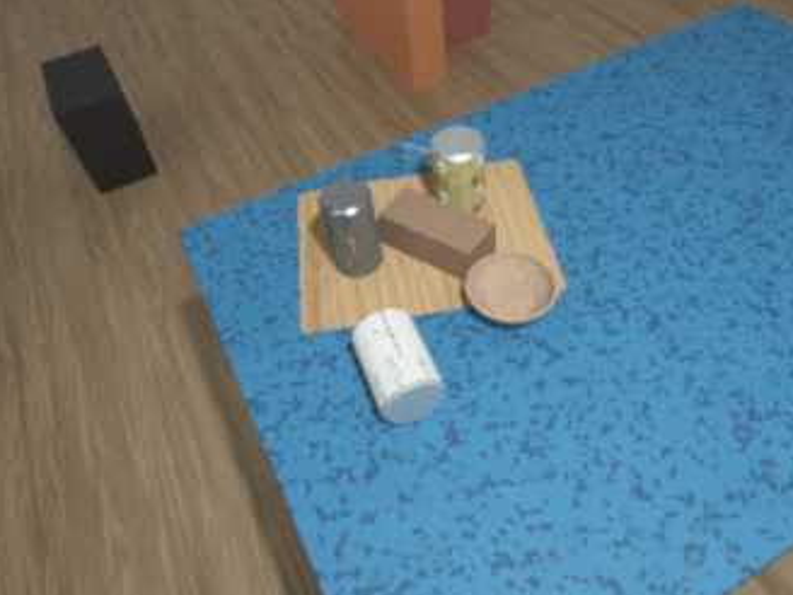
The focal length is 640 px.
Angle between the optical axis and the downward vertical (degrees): 40°
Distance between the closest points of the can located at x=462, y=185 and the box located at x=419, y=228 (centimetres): 2.6 cm
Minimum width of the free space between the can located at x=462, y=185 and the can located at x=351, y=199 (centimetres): 10.7 cm
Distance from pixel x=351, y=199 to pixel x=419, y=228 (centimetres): 10.0 cm
